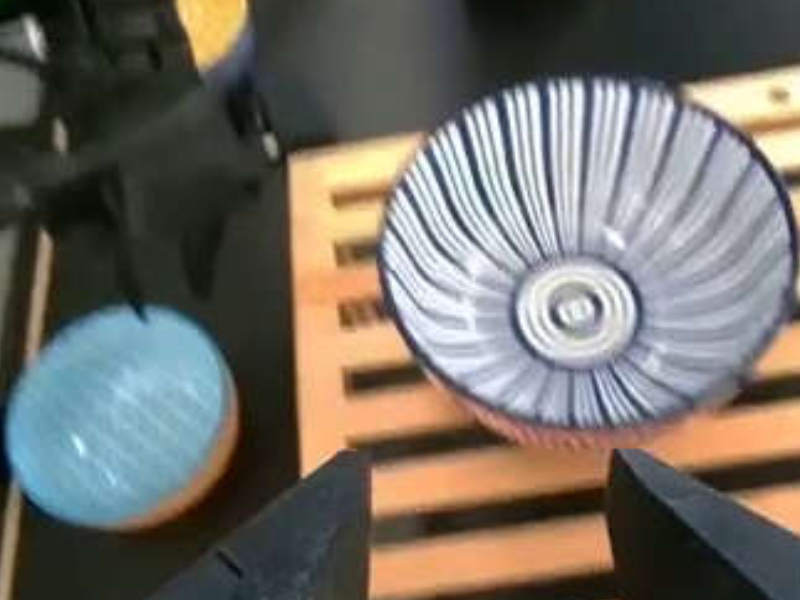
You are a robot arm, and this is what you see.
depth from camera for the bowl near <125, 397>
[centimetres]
44.2
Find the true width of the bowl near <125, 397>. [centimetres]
12.1
